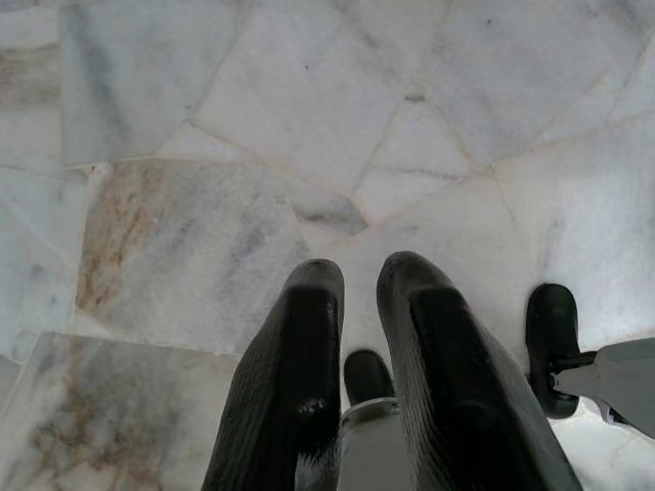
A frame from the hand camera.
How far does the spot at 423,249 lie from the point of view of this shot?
approximately 66.5 cm
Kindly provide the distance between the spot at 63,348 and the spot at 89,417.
approximately 12.8 cm
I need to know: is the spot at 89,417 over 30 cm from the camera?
yes
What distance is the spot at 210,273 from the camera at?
approximately 70.0 cm
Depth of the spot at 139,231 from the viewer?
approximately 72.2 cm
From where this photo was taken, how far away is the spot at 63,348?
approximately 71.8 cm
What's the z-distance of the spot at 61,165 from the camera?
approximately 75.3 cm
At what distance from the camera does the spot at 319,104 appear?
approximately 70.7 cm
